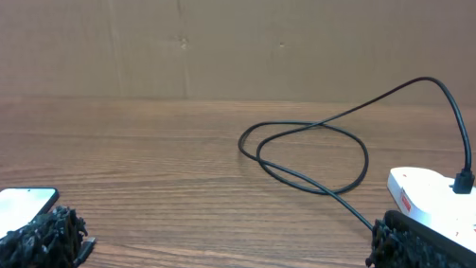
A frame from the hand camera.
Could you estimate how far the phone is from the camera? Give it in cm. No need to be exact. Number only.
36
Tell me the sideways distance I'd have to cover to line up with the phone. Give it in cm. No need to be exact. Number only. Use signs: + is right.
-26
